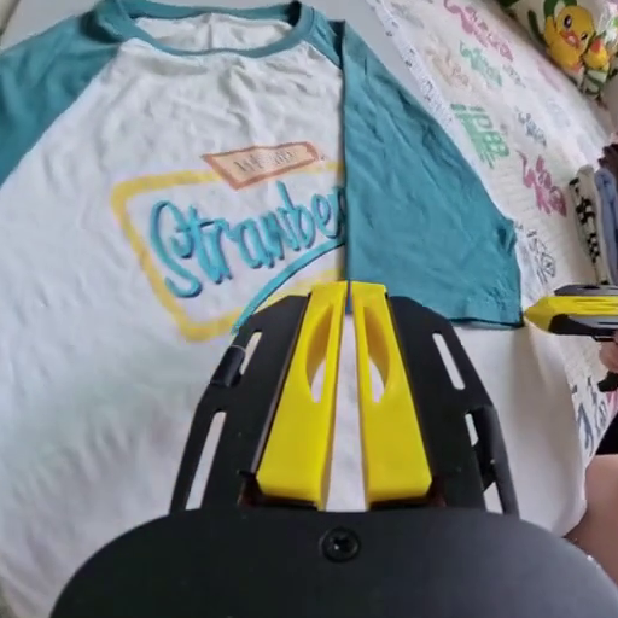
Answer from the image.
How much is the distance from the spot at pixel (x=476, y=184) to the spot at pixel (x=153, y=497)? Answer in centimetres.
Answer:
36.3cm
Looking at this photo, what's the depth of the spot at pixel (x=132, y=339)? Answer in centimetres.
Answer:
17.0cm
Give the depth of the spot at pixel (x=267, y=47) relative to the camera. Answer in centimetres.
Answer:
25.1cm
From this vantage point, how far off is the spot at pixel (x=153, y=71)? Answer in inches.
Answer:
8.2in
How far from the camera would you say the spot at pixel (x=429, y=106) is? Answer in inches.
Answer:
12.8in
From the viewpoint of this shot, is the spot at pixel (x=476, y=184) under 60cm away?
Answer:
yes
